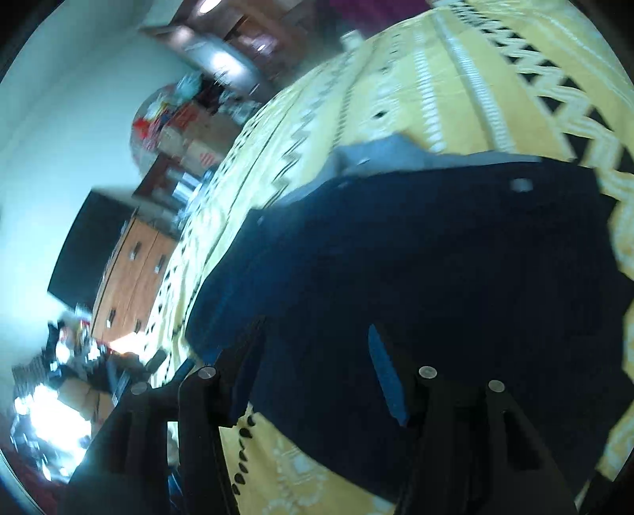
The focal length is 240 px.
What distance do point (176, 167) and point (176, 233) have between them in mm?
659

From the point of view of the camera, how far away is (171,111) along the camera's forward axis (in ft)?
5.158

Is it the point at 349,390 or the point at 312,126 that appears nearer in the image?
the point at 349,390

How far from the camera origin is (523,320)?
126mm

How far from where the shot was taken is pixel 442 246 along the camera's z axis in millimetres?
195

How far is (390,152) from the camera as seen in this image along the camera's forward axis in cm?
30.3

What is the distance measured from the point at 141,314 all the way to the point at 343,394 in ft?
5.221

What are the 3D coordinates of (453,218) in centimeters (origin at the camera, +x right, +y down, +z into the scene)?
(12.3, -4.0, 19.5)

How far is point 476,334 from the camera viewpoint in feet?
0.484

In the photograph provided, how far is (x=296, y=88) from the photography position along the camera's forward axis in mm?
949

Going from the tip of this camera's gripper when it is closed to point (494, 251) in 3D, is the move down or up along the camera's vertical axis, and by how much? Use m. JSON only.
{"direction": "up", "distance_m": 0.045}

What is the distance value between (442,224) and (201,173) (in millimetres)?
2087

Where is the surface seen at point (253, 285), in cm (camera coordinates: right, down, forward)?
(-8.7, 3.1, 33.4)

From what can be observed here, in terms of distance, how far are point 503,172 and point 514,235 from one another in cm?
7.2

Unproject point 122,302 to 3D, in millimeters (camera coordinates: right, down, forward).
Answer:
(-1228, 253, 1182)

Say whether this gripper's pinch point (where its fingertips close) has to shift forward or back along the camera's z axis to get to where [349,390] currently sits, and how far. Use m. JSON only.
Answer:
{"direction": "forward", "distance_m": 0.063}

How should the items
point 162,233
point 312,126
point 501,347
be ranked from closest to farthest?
point 501,347 → point 312,126 → point 162,233

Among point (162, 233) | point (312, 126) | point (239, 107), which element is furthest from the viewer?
point (239, 107)

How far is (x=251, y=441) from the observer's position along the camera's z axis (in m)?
0.238

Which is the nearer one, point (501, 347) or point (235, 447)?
point (501, 347)

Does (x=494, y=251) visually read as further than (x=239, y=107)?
No

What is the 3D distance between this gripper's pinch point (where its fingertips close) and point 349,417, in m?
0.113

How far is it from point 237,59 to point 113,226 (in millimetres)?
2152

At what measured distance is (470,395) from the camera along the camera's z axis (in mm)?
63

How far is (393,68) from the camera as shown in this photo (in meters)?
0.427

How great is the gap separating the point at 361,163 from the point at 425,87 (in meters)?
0.211

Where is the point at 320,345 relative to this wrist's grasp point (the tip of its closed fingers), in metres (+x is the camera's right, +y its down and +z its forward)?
(0.003, 0.044, 0.102)
